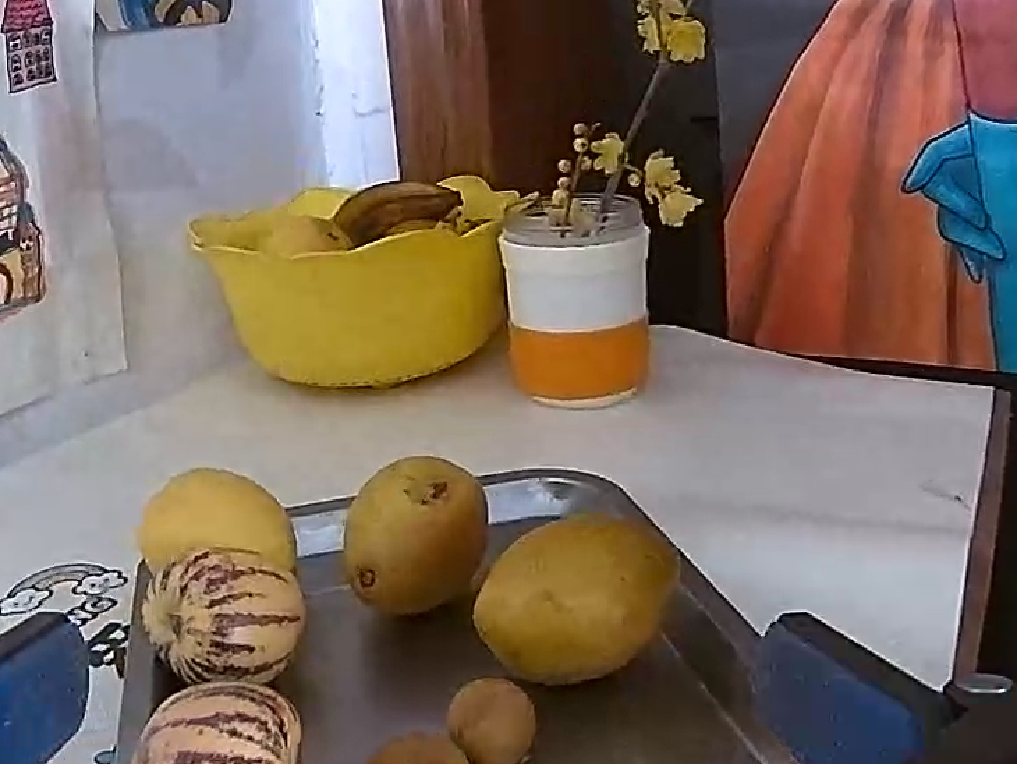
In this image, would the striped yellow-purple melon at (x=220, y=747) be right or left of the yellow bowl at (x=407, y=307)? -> Left
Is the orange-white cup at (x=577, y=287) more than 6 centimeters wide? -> Yes
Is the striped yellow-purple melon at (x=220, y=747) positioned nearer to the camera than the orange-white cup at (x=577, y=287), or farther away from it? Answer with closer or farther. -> Closer
